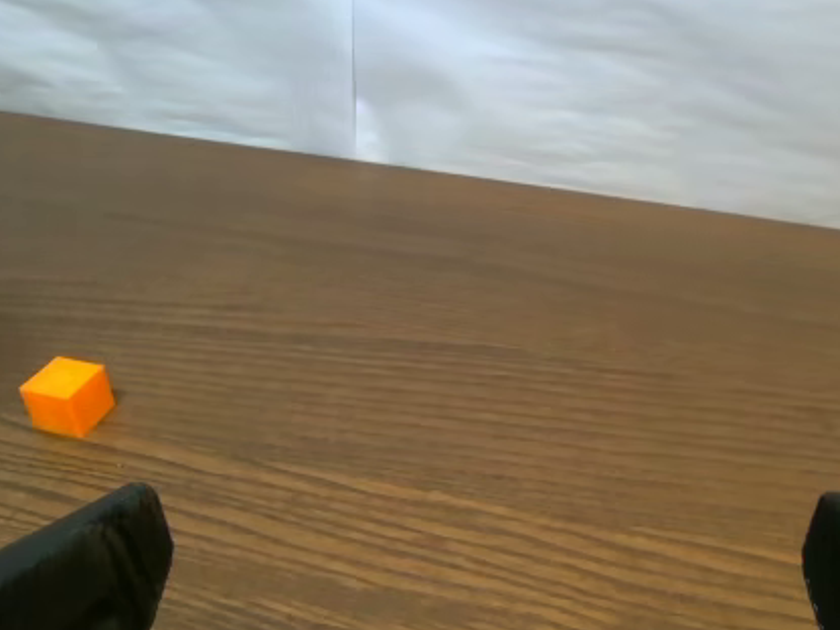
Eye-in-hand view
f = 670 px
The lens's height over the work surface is 10 inches.
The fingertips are 6 inches off the work surface.
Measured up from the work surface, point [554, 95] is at 3 inches.
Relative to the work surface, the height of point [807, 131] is 3 inches.
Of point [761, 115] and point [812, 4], point [812, 4] is higher.
